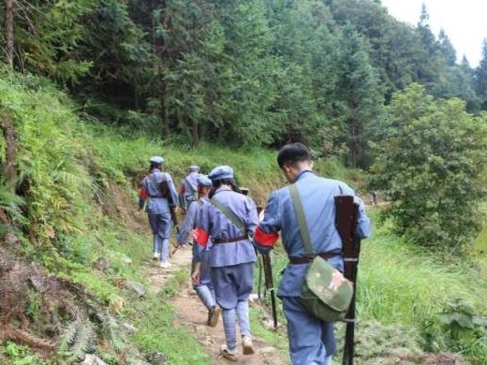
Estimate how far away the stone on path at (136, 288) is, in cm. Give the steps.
Edge pixels: (125, 280), (144, 295)
True span ≈ 29.7 cm
Apparent span = √((144 - 125)² + (295 - 280)²) = 24 px
Focal length ≈ 450 px
Distance = focal length × true span / apparent span = 450 × 29.7 / 24 = 556.9 cm
